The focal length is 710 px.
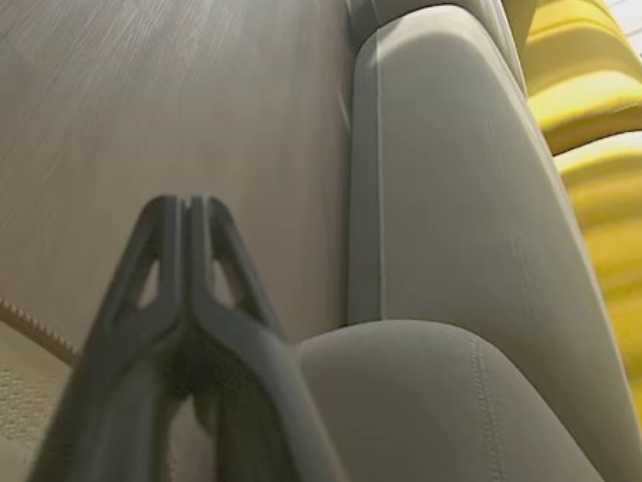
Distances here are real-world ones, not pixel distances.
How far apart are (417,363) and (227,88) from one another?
64.5 cm

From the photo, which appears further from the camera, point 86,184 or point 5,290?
point 86,184

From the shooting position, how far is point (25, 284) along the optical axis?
66.3 centimetres

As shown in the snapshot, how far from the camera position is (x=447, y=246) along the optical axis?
1178 millimetres

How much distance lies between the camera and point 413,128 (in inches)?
56.61

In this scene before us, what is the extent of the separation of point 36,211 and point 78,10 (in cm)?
33.1

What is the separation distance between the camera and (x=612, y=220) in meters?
1.813

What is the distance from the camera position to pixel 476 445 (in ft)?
2.213

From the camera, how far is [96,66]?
2.883ft

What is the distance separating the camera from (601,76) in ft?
7.131

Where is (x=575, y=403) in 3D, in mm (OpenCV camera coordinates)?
(342, 217, 1071)

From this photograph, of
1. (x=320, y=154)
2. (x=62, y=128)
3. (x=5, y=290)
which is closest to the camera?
(x=5, y=290)

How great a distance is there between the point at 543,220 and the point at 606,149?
841 millimetres

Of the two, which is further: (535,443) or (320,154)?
(320,154)

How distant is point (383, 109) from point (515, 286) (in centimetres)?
57.5

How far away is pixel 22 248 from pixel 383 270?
26.99 inches

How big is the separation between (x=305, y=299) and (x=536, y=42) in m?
1.634

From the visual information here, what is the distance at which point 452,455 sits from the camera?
669mm

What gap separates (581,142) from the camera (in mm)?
2093

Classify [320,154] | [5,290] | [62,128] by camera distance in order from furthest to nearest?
[320,154] → [62,128] → [5,290]

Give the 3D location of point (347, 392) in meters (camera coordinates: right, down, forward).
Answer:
(0.022, 0.149, 0.748)

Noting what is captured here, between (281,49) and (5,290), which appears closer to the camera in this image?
(5,290)

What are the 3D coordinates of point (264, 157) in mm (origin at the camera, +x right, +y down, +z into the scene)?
(-101, -148, 1237)
